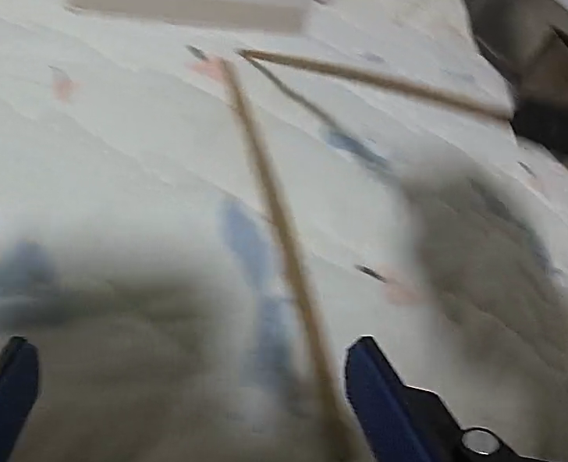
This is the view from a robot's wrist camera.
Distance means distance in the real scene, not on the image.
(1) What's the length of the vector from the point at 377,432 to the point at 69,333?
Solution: The point at 377,432 and the point at 69,333 are 4.3 in apart.
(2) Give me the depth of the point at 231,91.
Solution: From the lens, the point at 231,91 is about 11.0 in away.
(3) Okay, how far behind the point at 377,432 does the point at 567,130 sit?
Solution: Along the optical axis, the point at 567,130 is offset behind the point at 377,432 by 2.0 in.
